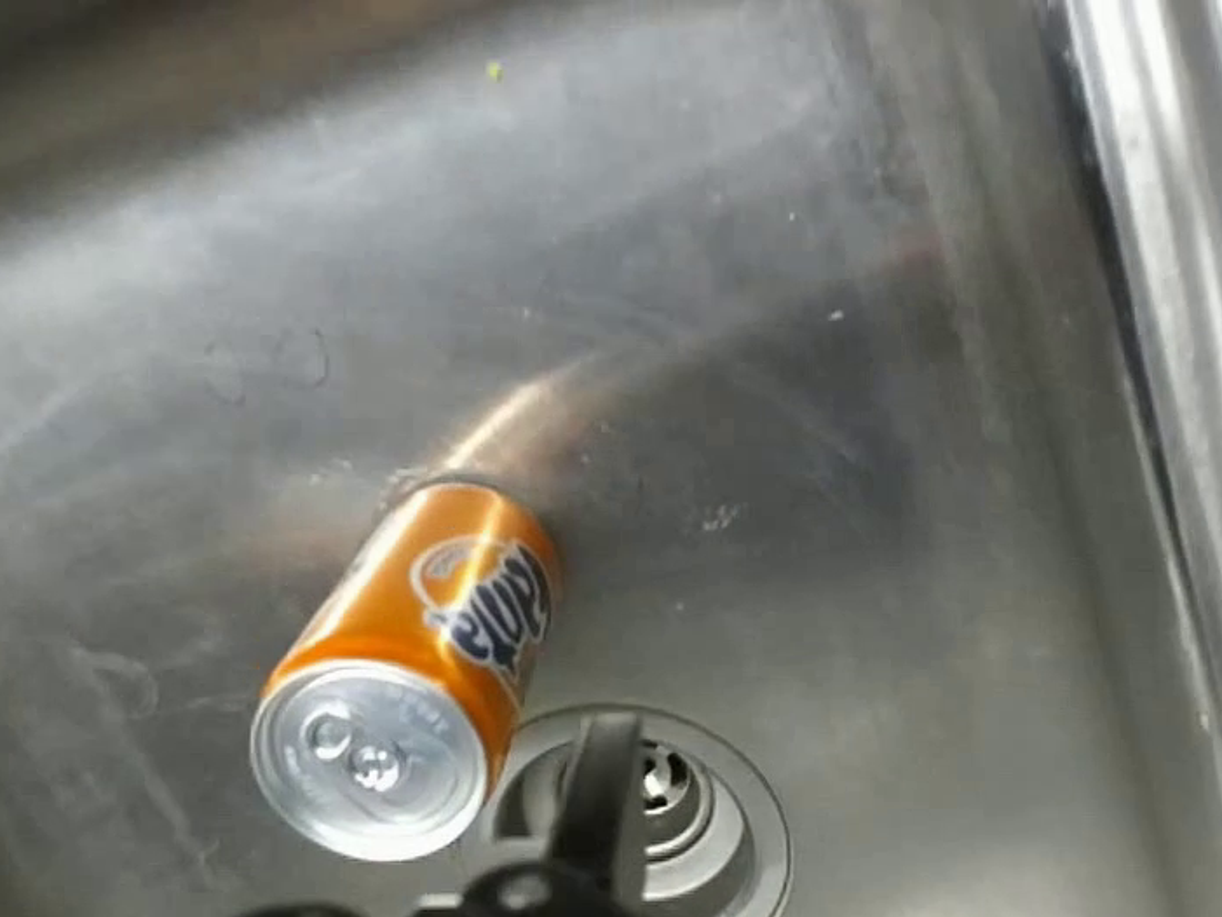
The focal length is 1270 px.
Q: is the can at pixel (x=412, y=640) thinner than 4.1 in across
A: Yes
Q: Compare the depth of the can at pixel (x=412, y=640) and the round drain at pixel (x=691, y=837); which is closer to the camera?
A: The can
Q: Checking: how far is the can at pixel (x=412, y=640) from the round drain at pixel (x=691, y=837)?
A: 18.5 cm
